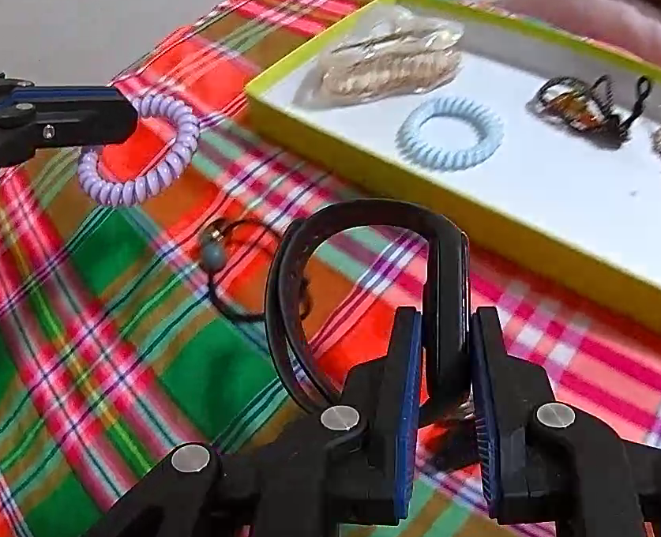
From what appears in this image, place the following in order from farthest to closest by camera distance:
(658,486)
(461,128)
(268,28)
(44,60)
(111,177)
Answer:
(44,60), (268,28), (111,177), (461,128), (658,486)

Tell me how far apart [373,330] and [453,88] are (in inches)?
6.71

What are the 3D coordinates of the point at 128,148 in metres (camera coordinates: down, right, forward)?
(-0.075, -0.141, 0.306)

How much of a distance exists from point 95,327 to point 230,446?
0.333 ft

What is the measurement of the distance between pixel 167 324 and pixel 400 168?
0.13m

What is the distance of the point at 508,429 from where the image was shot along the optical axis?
0.245 feet

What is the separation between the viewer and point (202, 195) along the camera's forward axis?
26.9 cm

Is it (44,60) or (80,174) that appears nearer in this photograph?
(80,174)

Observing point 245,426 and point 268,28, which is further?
point 268,28

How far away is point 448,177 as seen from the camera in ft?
0.79

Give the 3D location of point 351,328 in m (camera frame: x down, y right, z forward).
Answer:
(0.025, 0.009, 0.206)

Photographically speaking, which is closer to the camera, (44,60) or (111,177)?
(111,177)

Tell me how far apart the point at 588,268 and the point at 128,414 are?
8.20 inches

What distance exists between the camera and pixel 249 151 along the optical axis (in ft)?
0.92

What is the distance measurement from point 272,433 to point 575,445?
0.463 ft

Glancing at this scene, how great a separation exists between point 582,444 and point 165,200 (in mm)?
256

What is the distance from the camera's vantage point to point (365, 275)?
0.22 metres

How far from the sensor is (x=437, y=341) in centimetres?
11.0

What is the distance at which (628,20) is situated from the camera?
0.34 meters

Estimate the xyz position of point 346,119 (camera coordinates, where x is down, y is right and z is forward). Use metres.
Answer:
(-0.088, 0.008, 0.282)

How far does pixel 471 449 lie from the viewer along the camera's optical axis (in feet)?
0.54

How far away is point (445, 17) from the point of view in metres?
0.30

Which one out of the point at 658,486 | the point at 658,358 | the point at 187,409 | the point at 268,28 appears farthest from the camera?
the point at 268,28
